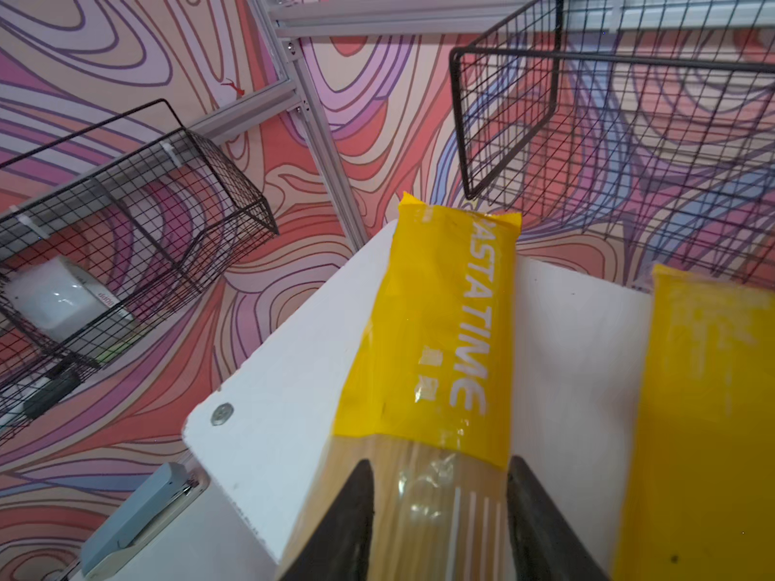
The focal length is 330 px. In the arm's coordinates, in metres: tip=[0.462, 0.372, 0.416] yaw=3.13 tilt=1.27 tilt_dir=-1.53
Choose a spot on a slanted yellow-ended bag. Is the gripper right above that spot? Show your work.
Slanted yellow-ended bag: at (422, 418)
Where the gripper would land: (442, 500)
Error right in the picture ≈ -0.007 m
Error up in the picture ≈ 0.026 m
Picture right, in the arm's axes = (cos(yaw), sin(yaw)) = (cos(3.13), sin(3.13)) = (-1.000, 0.012)
Picture up, in the arm's axes = (-sin(yaw), cos(yaw)) = (-0.012, -1.000)
Move = error right × picture right + error up × picture up = -0.007 × (-1.000, 0.012) + 0.026 × (-0.012, -1.000) = (0.007, -0.026) m
Target = tip + move = (0.462, 0.372) + (0.007, -0.026) = (0.469, 0.346) m
Distance to move = √(0.007² + (-0.026)²) = 0.027 m
Lined up (within 0.02 m)? 0.027 ≥ 0.02, so no
